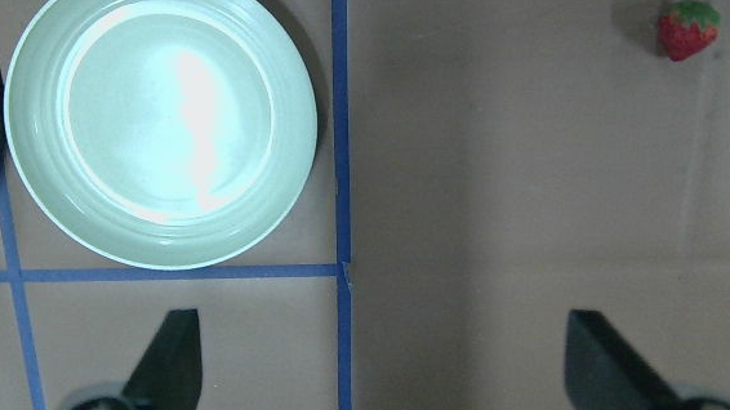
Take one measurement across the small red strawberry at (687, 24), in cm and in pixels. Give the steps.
True size ~ 3.2 cm
Edges: (675, 4), (701, 48)
Apparent size = sqrt((701 - 675)**2 + (48 - 4)**2) = 51 px
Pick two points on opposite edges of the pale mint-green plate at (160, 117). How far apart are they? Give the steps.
True size ~ 19.1 cm
Edges: (5, 116), (315, 116)
Apparent size = 315 - 5 = 310 px
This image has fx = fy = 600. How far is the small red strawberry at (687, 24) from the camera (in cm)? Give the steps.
Distance from the camera = focal length * true size / apparent size = 600 * 3.2 / 51 = 37.6 cm
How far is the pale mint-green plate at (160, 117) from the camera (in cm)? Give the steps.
Distance from the camera = focal length * true size / apparent size = 600 * 19.1 / 310 = 37.0 cm
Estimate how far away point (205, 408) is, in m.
0.465
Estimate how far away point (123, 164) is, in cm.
39.9
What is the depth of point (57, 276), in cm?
43.4
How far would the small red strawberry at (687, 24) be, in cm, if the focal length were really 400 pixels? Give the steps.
Distance from the camera = focal length * true size / apparent size = 400 * 3.2 / 51 = 25.1 cm
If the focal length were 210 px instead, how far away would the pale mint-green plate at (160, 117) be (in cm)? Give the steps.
Distance from the camera = focal length * true size / apparent size = 210 * 19.1 / 310 = 12.9 cm
